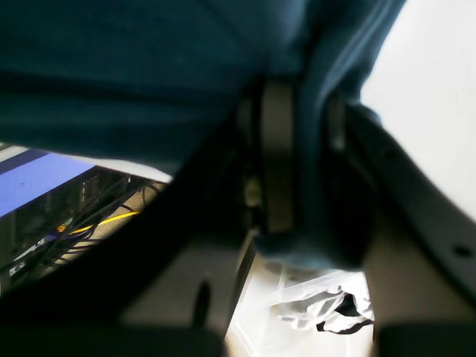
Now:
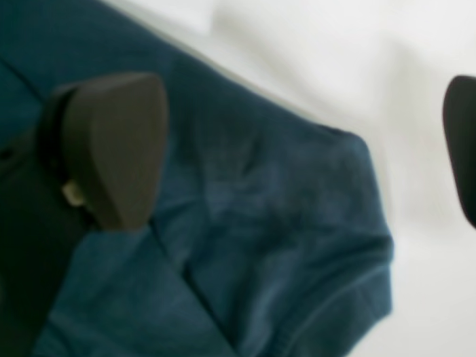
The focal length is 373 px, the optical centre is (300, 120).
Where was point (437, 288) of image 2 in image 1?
out of view
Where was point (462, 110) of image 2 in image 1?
on the gripper
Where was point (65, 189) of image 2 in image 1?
on the gripper
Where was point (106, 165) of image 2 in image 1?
on the gripper
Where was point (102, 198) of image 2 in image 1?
on the gripper
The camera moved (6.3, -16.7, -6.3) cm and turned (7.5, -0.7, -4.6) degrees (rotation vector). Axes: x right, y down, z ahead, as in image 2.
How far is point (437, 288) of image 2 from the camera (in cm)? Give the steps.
In image 1: out of view, so can't triangulate
Estimated depth: about 16.9 cm
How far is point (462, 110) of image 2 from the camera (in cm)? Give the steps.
In image 1: it moves with the camera, so can't triangulate
Estimated depth: about 8.7 cm
